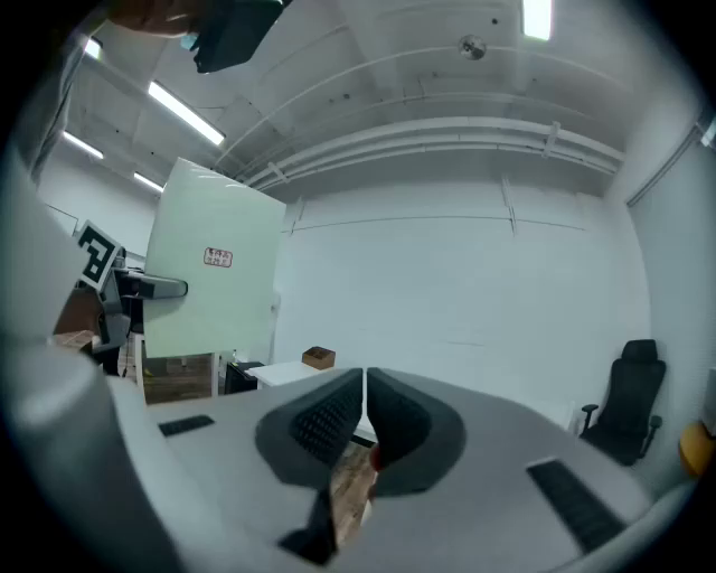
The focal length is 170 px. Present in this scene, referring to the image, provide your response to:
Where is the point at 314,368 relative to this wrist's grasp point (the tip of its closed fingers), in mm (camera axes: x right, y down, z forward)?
(-311, 537, 984)

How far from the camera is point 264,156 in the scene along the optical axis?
2.049 meters

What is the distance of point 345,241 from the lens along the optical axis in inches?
68.26

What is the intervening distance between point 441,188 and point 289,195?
2242 mm

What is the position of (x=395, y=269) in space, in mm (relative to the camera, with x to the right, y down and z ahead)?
(305, -134, 1446)

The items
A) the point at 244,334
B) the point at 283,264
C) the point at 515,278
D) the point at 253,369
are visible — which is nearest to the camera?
the point at 244,334

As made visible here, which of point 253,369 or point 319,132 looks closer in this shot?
point 253,369

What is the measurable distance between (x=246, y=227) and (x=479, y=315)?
141.2cm

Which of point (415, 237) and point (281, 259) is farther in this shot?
point (281, 259)

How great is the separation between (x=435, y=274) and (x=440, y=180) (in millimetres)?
1032

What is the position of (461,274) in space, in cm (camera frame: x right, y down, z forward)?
(79.7, -7.7, 121.7)

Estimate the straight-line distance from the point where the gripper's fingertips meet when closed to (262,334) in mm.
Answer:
310

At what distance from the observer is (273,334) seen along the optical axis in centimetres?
182.0

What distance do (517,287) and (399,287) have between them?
0.945m

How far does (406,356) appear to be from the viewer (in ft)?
4.054

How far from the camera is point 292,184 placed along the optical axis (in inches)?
98.46

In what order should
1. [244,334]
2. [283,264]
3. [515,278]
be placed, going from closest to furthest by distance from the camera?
[244,334] → [515,278] → [283,264]

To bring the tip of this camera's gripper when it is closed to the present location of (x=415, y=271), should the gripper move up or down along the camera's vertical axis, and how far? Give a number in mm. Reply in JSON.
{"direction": "up", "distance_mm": 163}

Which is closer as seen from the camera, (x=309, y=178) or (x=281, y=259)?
(x=281, y=259)

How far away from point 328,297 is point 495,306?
1.444 m

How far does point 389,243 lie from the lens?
1.526 meters

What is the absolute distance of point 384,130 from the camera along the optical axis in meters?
1.199

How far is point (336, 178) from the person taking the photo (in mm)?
2092

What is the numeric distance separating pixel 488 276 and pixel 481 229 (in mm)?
418

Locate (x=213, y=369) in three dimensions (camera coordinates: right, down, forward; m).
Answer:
(-1.380, 0.801, 1.185)

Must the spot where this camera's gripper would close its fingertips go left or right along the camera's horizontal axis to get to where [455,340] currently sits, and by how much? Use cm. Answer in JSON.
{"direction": "right", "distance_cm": 71.4}

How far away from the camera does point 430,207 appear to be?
145.6 cm
